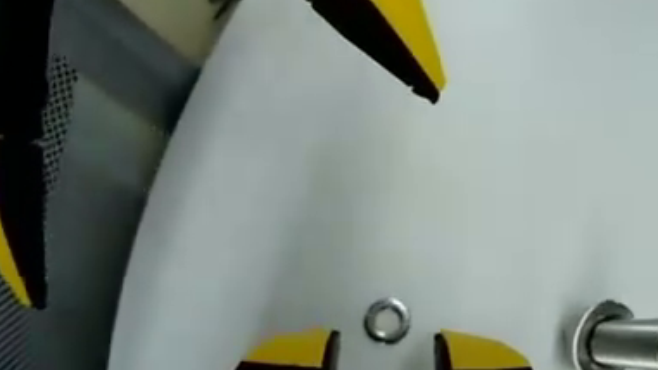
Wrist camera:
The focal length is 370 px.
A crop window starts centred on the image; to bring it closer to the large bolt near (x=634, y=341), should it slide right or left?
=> right
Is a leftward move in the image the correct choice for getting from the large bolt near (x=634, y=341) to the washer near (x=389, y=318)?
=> yes
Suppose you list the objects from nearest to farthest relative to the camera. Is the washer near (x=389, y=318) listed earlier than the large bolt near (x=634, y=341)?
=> no
